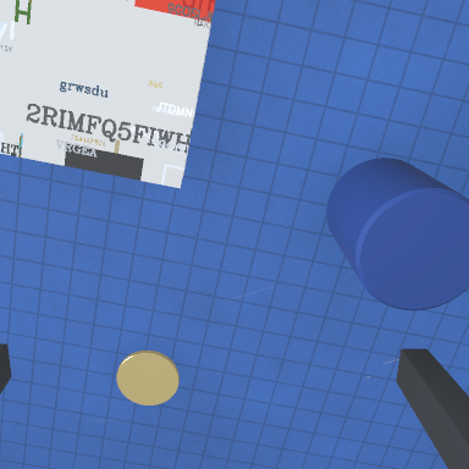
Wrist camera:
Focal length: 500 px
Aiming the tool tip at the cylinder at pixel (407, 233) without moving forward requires 4.5 cm right and 4.3 cm up.
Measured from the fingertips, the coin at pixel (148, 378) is 3.2 cm away.
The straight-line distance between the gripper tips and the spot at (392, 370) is 6.6 cm.
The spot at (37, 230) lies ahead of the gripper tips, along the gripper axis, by 2.1 cm.
